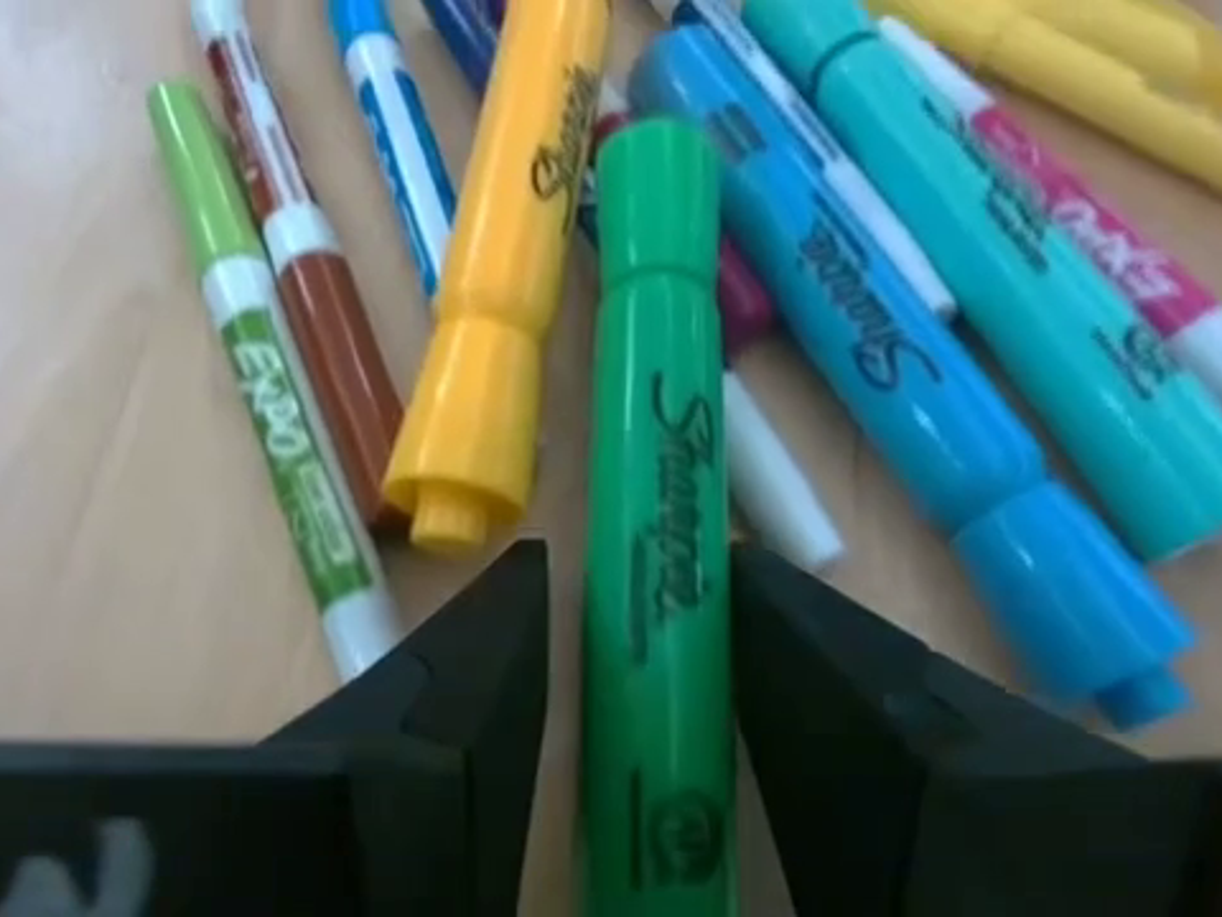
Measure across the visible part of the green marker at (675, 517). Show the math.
True size ≈ 1.7 cm
Edge pixels: (589, 517), (726, 517)
Size in pixels = 726 − 589 = 137 px
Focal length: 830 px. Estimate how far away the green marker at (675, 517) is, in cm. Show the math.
Depth = focal length × true size ÷ size in pixels = 830 × 1.7 ÷ 137 = 10.3 cm
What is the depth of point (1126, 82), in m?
0.140
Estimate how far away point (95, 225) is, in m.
0.147
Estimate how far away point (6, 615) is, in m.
0.116
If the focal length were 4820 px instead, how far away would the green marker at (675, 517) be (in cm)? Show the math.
Depth = focal length × true size ÷ size in pixels = 4820 × 1.7 ÷ 137 = 59.8 cm
